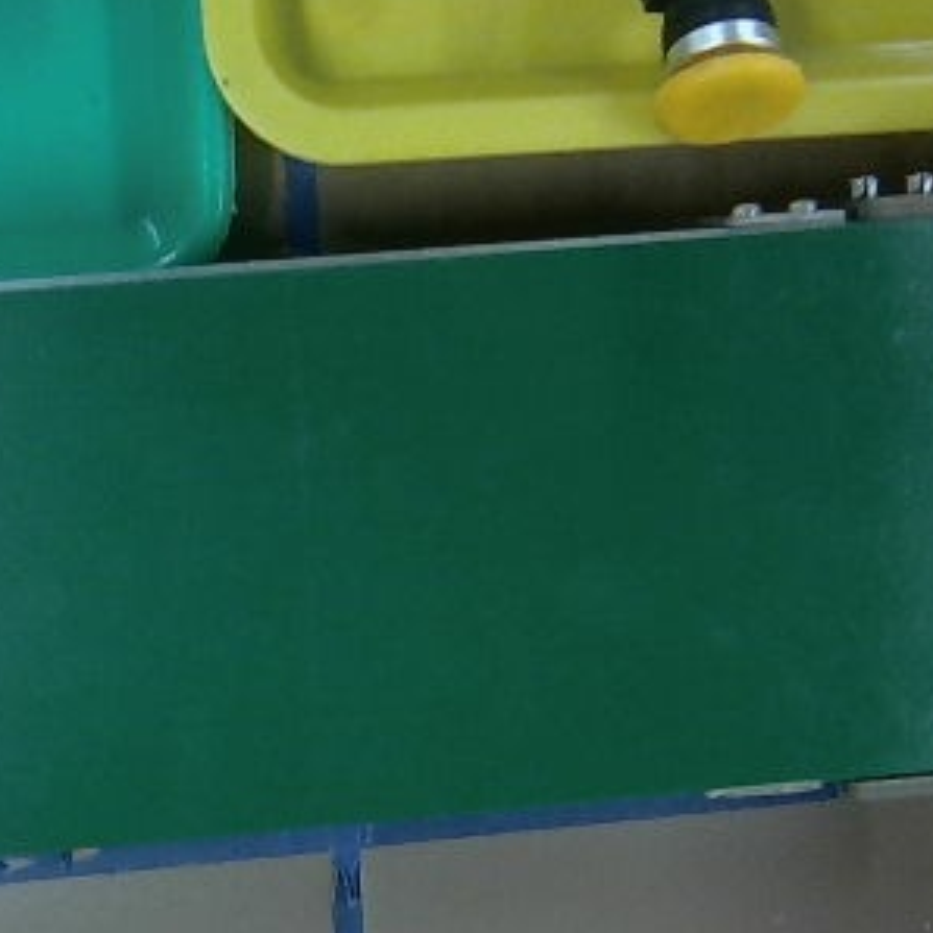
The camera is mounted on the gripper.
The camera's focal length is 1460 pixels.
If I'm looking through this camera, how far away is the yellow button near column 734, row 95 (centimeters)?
approximately 37.4 centimeters
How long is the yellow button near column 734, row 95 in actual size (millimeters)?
approximately 37 millimeters
